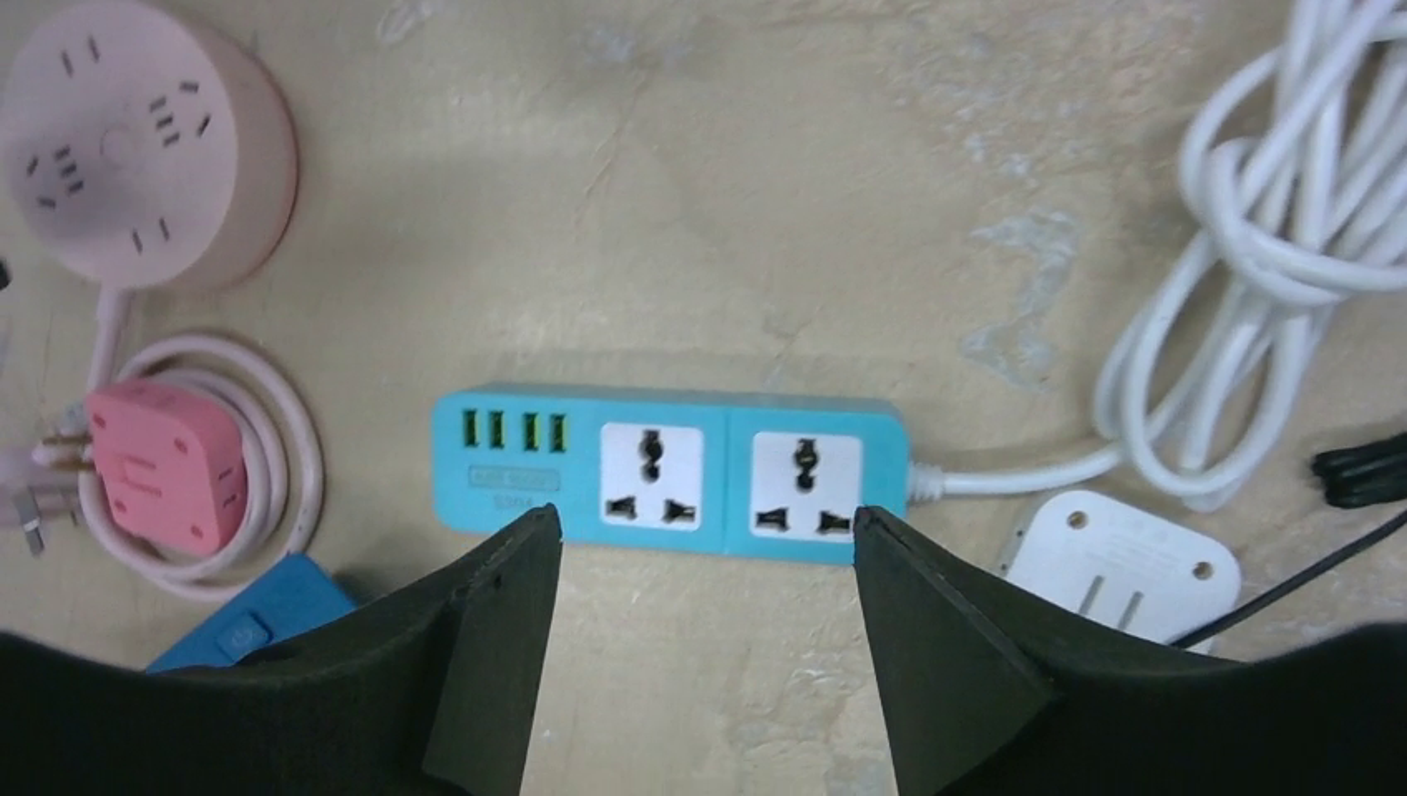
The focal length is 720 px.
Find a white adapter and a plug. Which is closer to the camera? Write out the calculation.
White adapter: pixel (1130, 571), depth ~ 22.4 cm
Plug: pixel (168, 456), depth ~ 26.8 cm
Compare the depths: 22.4 < 26.8
Answer: white adapter
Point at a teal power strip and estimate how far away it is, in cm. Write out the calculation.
Position in the image: (730, 473)
Endpoints: (431, 460), (905, 485)
Span in pixels = sqrt((905 - 431)**2 + (485 - 460)**2) = 475 px
Actual span ~ 15.7 cm
Distance = focal length * actual span / span in pixels = 720 * 15.7 / 475 = 23.8 cm
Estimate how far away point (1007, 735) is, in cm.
7.3
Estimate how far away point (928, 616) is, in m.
0.101
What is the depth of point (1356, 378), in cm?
22.0
